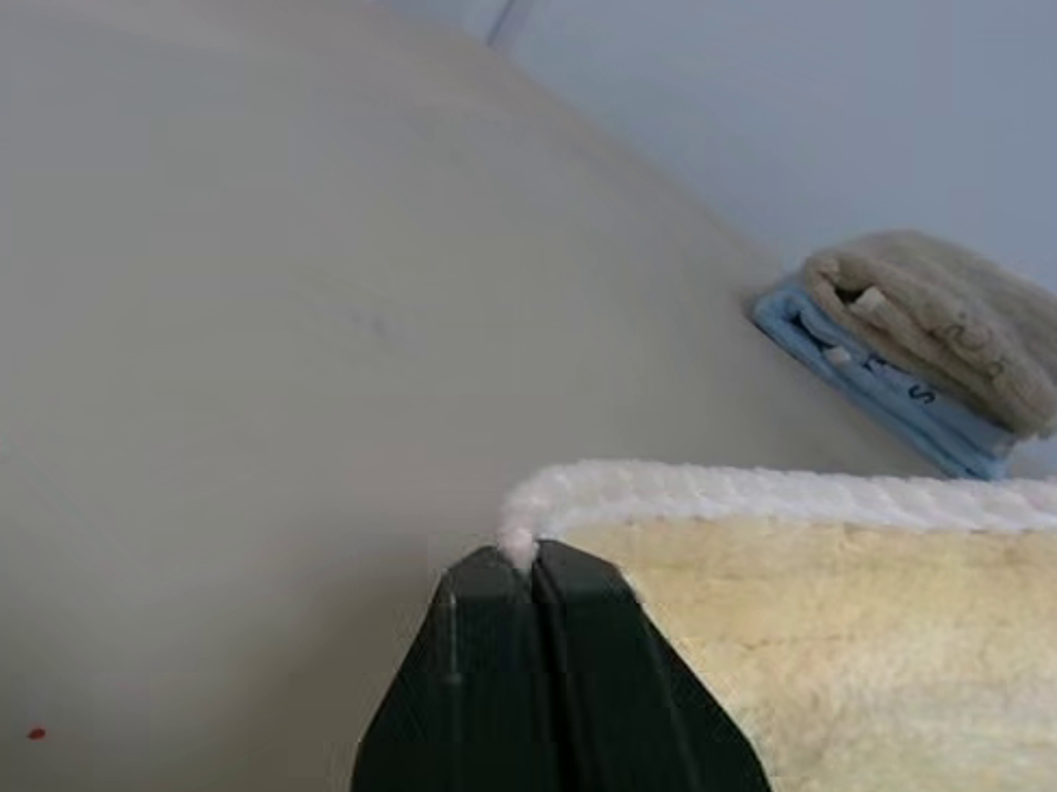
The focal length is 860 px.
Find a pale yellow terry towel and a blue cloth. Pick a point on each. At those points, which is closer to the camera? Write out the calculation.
Pale yellow terry towel: pixel (908, 641), depth ≈ 11.8 cm
Blue cloth: pixel (971, 445), depth ≈ 43.7 cm
Compare the depths: 11.8 < 43.7
Closer to the camera: pale yellow terry towel
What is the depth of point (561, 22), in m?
0.824
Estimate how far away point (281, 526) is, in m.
0.157
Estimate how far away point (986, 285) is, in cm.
44.3
